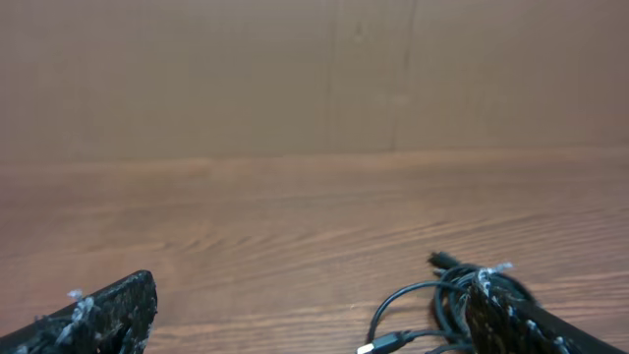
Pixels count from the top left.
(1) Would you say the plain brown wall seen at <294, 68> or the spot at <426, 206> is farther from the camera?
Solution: The plain brown wall seen at <294, 68>.
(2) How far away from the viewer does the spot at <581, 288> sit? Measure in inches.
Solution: Roughly 13.4 in.
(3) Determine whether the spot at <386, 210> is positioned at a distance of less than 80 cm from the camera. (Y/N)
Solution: Y.
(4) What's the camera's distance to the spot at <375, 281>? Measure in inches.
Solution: Roughly 13.4 in.
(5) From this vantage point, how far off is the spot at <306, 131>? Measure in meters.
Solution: Roughly 0.615 m.
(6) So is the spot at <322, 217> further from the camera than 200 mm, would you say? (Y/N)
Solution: Y.
